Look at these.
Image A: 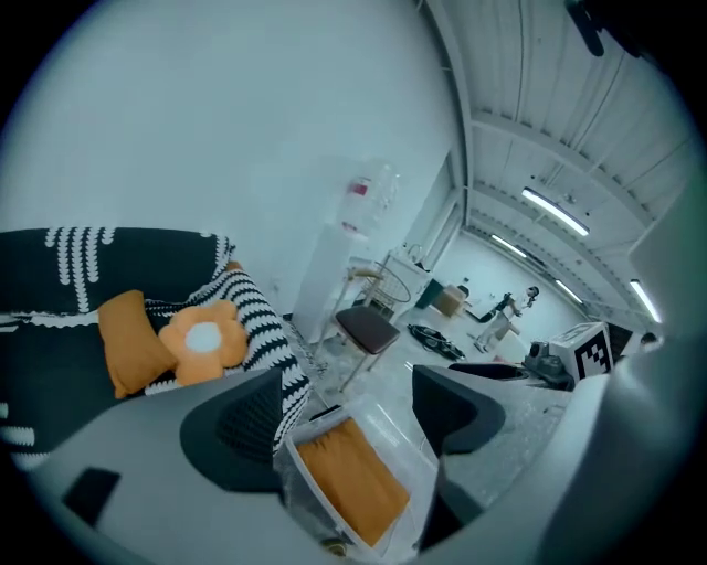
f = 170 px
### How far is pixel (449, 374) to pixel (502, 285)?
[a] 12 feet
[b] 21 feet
[b]

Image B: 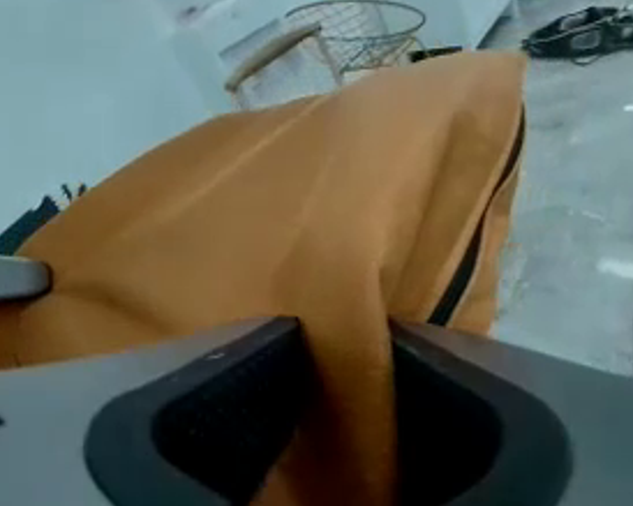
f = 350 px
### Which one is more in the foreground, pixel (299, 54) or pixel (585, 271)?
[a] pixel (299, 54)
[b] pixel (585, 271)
[b]

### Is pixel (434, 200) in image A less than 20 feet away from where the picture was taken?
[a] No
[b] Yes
[b]

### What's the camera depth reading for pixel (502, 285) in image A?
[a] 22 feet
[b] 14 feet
[b]

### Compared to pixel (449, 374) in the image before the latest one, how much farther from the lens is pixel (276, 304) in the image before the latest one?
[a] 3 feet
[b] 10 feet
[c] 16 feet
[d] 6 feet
[a]

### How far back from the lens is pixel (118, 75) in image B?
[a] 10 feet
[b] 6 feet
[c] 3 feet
[c]

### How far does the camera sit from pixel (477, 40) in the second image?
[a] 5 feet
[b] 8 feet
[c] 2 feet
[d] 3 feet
[a]

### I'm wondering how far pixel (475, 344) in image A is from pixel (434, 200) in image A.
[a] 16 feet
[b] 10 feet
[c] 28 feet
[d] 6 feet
[b]

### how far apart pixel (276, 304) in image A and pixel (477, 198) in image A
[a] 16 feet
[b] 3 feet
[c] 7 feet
[a]

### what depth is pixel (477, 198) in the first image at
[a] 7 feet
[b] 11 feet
[b]

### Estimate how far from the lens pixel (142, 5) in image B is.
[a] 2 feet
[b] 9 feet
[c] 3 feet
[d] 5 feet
[c]

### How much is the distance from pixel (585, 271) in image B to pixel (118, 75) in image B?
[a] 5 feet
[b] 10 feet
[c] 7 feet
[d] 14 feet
[a]

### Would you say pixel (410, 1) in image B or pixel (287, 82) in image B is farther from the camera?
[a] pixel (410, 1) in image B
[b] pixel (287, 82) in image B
[a]

